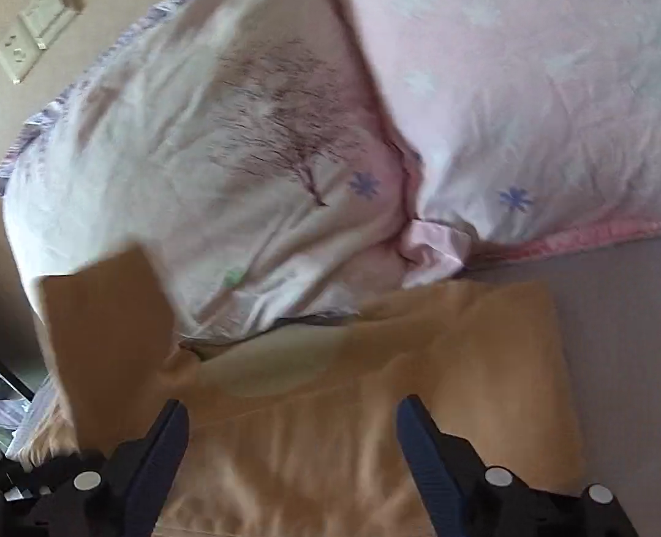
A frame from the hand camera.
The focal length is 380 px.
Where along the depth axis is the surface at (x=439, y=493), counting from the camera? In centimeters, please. It's roughly 8 cm from the lens.
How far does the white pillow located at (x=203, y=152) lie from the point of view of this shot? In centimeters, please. Close to 27 cm.
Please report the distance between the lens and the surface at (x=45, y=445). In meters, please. Roughly 0.34 m.
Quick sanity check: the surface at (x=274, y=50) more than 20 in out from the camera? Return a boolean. false
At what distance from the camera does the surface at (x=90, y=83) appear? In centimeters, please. I'd say 27 cm.
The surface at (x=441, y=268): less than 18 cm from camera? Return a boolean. false
